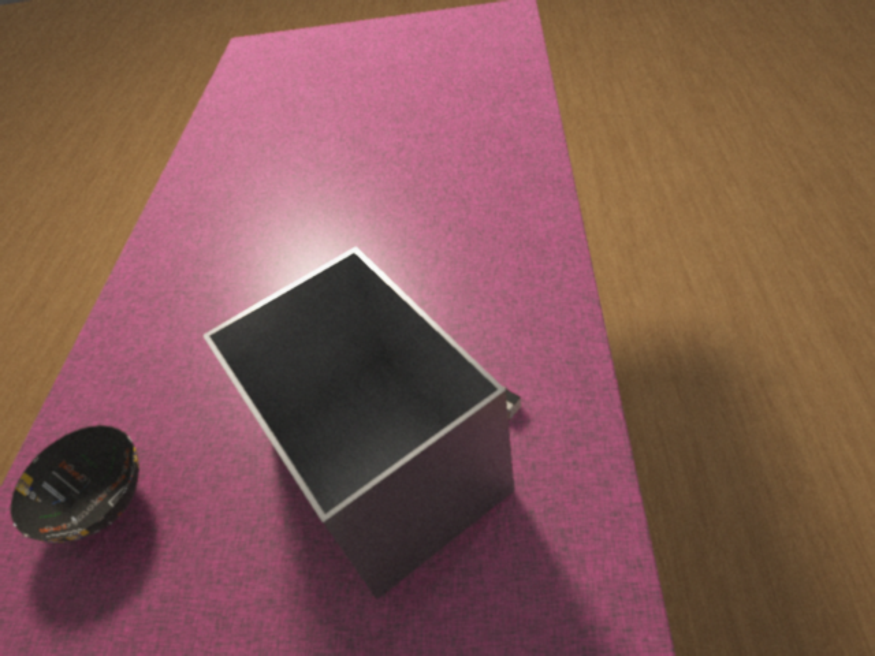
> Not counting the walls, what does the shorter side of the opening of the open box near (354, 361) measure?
15.5 centimeters
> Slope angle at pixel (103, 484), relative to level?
0 deg
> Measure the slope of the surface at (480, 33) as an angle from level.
0 deg
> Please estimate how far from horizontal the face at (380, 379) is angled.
0 deg
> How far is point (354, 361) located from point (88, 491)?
31.3 centimeters
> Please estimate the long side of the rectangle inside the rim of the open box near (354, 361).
21.6 centimeters
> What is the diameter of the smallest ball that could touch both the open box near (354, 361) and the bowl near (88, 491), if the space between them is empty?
12.1 centimeters
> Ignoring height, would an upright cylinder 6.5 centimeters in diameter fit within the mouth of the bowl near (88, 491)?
yes
